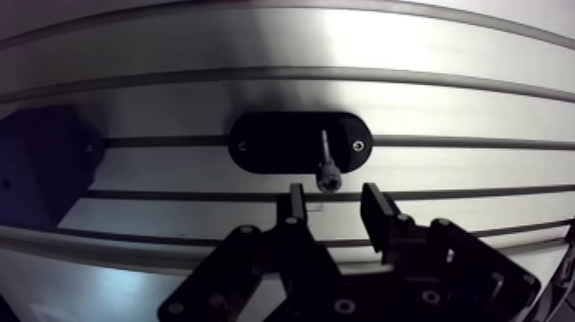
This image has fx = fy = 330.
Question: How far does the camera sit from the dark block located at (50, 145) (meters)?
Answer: Around 0.199 m.

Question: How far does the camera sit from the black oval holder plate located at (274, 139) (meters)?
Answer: Around 0.229 m.

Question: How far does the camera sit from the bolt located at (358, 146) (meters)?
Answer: Around 0.231 m.

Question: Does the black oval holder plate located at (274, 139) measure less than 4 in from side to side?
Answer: Yes

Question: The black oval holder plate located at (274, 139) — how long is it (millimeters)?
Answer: Roughly 103 mm.

